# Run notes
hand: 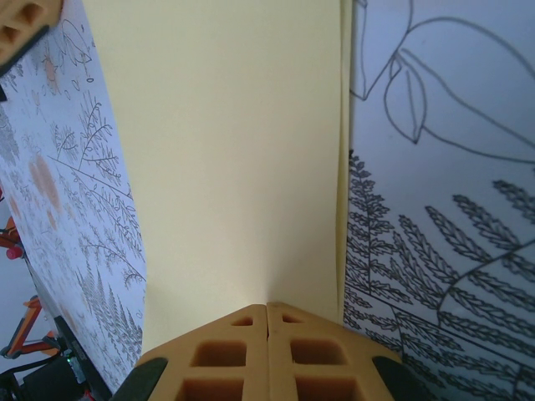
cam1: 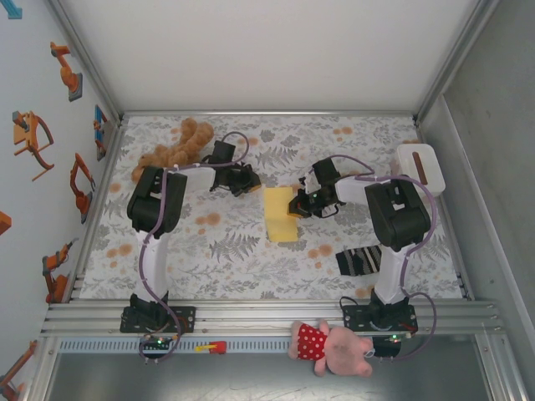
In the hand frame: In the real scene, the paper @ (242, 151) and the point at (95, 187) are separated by 0.126 m, point to point.
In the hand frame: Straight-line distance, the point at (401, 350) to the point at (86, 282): 0.272 m.
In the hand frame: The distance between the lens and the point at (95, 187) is 0.172 m.
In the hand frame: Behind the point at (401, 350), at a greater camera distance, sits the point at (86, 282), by 0.204 m.
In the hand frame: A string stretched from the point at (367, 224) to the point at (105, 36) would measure 0.105 m.
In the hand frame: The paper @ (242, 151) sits 0.079 m from the camera.
